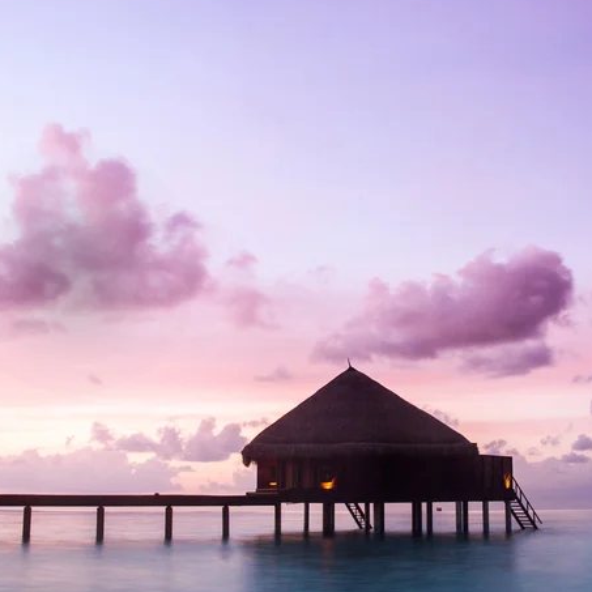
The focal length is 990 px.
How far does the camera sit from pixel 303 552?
164 feet

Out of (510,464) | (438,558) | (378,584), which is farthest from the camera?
(510,464)

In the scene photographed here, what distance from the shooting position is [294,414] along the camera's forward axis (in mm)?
53372

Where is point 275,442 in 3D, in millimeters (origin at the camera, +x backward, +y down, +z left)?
(-50969, 7611, 1082)

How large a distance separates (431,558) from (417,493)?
428 cm

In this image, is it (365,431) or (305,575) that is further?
(365,431)

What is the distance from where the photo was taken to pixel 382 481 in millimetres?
50366

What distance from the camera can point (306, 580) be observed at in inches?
1414

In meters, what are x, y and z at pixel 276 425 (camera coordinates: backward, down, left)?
(-52.68, 6.95, 1.05)

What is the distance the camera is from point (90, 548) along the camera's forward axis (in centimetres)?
5701

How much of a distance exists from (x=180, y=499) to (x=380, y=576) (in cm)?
1457

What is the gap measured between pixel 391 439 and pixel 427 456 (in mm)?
2178

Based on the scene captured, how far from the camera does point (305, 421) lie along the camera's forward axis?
52435 millimetres

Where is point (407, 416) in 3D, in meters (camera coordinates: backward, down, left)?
(-53.81, 6.59, -6.06)

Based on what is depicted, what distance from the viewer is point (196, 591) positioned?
110ft

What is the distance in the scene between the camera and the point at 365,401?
54084mm

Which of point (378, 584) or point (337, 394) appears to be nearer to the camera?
point (378, 584)

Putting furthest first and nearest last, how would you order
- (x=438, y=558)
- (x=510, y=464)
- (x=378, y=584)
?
1. (x=510, y=464)
2. (x=438, y=558)
3. (x=378, y=584)

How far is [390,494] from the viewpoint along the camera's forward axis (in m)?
50.4

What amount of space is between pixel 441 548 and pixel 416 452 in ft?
26.4

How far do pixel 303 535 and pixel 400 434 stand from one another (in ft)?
55.3

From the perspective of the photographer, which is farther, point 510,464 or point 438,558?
point 510,464

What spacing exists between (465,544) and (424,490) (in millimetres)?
8792
